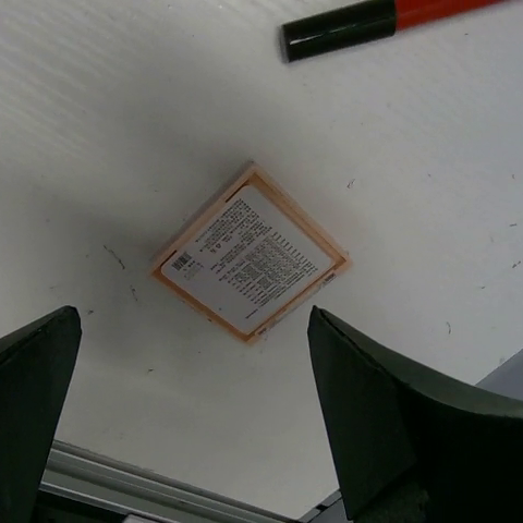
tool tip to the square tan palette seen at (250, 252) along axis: 0.05 m
